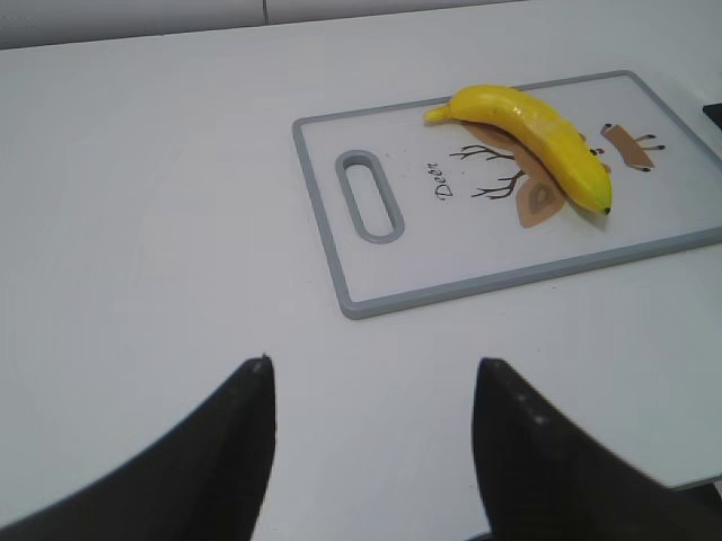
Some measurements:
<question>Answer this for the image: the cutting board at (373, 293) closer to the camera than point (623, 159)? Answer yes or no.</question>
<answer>Yes</answer>
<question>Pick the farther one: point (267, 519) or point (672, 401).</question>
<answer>Point (672, 401)</answer>
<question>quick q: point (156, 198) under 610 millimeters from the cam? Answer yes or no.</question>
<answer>Yes</answer>
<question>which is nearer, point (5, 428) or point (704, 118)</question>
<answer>Point (5, 428)</answer>
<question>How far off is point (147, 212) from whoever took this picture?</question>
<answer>458 millimeters</answer>
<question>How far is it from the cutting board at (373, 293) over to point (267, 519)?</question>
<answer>162 millimeters</answer>
